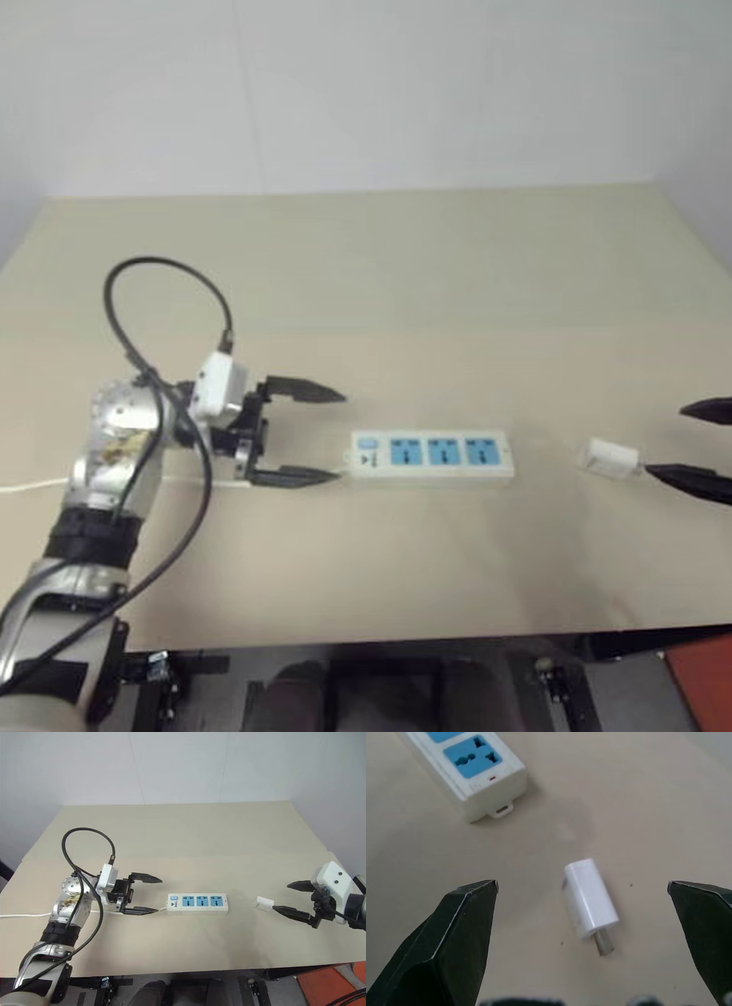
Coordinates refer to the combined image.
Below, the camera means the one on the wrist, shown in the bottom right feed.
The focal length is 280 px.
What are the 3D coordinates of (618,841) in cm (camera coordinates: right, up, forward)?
(5.6, 2.3, 22.6)

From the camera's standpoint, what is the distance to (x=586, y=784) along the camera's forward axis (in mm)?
245

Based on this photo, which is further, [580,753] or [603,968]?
[580,753]

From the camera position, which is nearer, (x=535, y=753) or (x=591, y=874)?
(x=591, y=874)

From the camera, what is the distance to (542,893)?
208mm

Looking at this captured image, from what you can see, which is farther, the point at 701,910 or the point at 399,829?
the point at 399,829

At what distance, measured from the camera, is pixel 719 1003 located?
0.242 ft

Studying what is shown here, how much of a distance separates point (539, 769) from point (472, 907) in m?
0.197

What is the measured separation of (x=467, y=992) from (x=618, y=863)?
0.168 meters

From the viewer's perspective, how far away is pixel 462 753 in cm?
20.7

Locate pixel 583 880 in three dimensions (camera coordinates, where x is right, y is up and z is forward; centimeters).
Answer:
(2.2, -0.7, 18.1)

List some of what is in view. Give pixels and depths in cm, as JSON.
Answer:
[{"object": "charger", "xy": [590, 903], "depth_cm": 17.5}]

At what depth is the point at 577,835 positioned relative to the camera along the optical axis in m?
0.226

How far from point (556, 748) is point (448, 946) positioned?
235mm

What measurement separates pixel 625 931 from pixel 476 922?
14.1 cm

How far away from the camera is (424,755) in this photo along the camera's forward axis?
20.7 centimetres

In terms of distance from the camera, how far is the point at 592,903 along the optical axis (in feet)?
0.576

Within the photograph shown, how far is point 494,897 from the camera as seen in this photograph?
0.103 metres
